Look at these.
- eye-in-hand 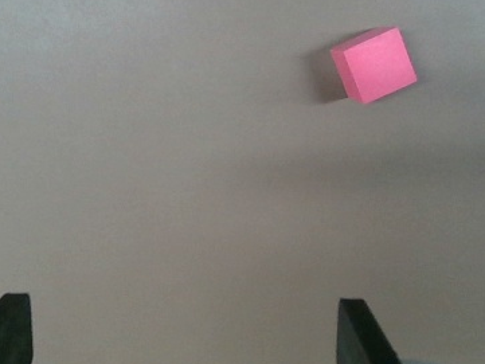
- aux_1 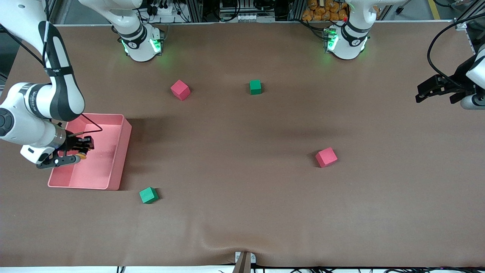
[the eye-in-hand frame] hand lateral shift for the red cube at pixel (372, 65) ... right 165 millimetres
